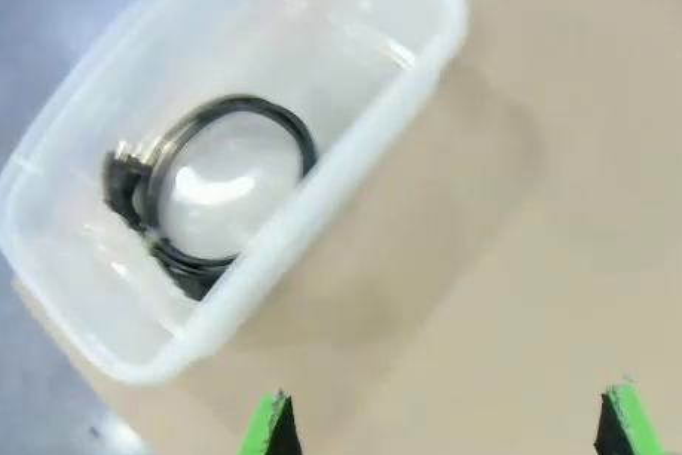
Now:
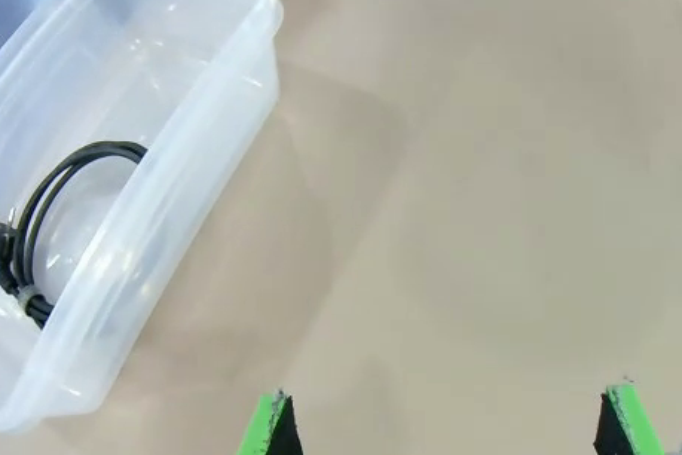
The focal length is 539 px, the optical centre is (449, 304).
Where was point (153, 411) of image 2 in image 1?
[269, 365]
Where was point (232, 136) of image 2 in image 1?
[391, 126]
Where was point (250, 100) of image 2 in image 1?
[414, 96]
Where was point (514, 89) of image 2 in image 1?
[651, 133]
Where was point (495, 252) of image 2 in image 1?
[606, 285]
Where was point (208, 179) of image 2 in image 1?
[362, 164]
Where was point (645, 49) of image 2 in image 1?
out of view
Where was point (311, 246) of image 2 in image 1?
[445, 244]
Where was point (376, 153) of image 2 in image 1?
[518, 168]
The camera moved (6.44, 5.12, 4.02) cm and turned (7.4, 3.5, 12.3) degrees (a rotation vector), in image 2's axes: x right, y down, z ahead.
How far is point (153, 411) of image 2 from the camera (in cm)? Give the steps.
Same point in image 1: (269, 365)
Lens distortion: too large to triangulate
Depth: about 32.7 cm
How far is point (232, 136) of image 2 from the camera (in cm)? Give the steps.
Same point in image 1: (391, 126)
Lens distortion: too large to triangulate
Depth: about 34.0 cm
